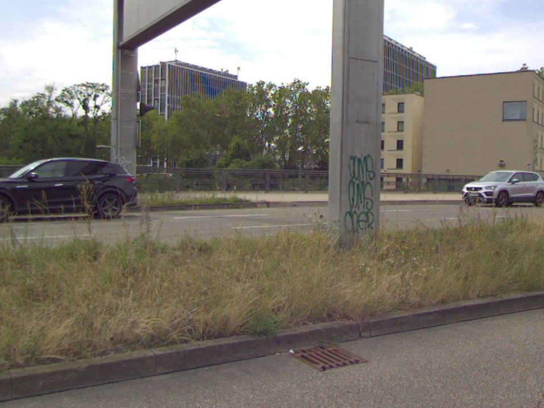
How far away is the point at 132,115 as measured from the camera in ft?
62.0

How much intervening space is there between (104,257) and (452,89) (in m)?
68.8

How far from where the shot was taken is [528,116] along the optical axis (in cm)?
6456

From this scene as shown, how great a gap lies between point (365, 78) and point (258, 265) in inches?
136

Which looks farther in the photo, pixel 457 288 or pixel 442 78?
pixel 442 78

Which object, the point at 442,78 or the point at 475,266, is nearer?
the point at 475,266

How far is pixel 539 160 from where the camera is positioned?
7212 cm

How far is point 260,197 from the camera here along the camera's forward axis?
68.7 feet

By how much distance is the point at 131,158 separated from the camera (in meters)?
19.0

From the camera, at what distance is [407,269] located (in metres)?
6.12

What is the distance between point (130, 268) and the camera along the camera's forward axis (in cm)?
610

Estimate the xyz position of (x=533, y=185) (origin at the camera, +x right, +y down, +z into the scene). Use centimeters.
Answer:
(1183, -84, 2521)

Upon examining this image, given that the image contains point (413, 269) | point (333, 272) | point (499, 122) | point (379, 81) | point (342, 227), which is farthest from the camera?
point (499, 122)

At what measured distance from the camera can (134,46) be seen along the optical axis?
18.8 metres

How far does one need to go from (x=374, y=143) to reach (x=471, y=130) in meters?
64.2

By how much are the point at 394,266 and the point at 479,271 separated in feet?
3.28

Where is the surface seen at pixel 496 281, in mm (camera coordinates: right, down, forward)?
(2714, 892, 6803)

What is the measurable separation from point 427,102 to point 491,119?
8.20m

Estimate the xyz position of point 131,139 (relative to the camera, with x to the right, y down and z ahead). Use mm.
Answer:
(-4766, -2115, 18978)

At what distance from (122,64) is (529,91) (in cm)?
5839

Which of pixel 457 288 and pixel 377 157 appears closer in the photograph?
pixel 457 288

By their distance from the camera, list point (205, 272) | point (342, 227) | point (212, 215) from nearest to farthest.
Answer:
point (205, 272), point (342, 227), point (212, 215)

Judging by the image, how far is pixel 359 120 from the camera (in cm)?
829
